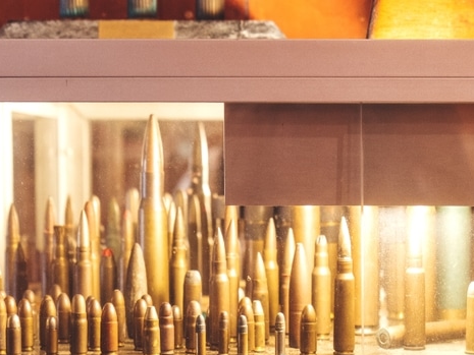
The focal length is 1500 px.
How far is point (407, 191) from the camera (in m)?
0.82
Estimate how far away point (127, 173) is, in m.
0.90
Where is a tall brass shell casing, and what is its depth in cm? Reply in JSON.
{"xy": [153, 215], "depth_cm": 89.8}
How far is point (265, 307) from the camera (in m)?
0.89
